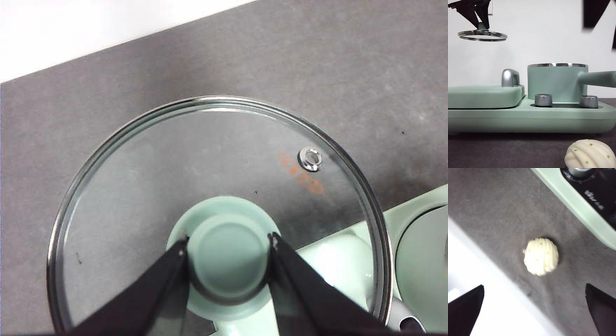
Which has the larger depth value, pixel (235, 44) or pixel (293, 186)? pixel (235, 44)
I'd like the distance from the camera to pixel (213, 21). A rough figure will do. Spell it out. fifty centimetres
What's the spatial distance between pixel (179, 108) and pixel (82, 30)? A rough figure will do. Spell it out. thirty-nine centimetres
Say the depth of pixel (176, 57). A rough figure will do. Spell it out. forty-eight centimetres
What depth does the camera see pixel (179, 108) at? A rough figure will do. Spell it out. sixteen centimetres
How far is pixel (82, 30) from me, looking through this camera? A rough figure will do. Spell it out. forty-six centimetres
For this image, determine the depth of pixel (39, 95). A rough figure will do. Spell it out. forty-five centimetres
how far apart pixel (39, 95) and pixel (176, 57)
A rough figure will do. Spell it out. twenty centimetres
